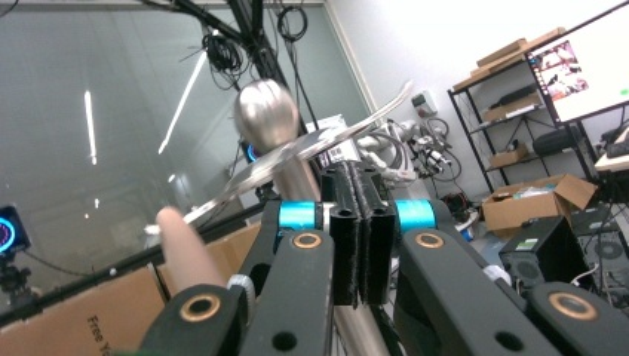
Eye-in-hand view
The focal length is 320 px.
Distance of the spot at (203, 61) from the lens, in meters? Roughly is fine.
3.07 meters
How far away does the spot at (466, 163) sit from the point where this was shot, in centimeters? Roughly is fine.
319 centimeters
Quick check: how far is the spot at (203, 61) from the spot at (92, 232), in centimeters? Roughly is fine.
177 centimeters
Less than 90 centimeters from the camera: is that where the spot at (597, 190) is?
No
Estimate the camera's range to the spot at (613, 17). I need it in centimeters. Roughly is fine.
122 centimeters
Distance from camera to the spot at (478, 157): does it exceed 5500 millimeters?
No
